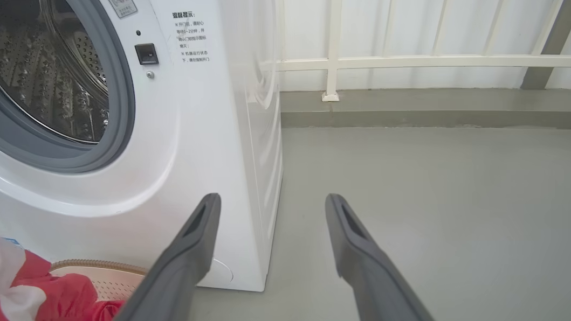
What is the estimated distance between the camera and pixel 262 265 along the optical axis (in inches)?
18.09

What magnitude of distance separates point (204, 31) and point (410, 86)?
1.159 meters

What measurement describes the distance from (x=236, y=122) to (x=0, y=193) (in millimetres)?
444

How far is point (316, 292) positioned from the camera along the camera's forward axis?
0.511 m

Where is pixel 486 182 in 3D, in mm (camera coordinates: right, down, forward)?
(575, 65, 789)

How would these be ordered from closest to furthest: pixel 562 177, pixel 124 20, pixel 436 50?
pixel 124 20 < pixel 562 177 < pixel 436 50

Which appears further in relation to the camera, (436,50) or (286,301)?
(436,50)

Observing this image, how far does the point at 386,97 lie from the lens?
3.795 feet

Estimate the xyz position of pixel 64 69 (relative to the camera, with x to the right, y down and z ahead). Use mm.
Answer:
(-531, -222, 603)

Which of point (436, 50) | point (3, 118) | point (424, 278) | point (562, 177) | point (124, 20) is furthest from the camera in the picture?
point (436, 50)

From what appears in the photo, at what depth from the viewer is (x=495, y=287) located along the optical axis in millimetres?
513

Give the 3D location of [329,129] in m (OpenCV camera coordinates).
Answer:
(0.175, -0.122, 1.095)

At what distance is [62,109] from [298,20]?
2.781 ft

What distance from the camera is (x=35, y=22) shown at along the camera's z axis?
1.780 feet

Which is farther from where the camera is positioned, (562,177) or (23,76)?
(562,177)

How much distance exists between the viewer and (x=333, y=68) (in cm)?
110.5

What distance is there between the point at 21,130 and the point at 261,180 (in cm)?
39.9

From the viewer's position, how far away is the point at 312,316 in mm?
471

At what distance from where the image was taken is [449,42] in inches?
42.91

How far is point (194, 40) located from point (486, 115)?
1140 millimetres

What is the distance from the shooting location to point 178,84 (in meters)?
0.278

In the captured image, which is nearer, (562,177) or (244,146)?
(244,146)

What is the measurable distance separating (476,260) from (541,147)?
639 millimetres
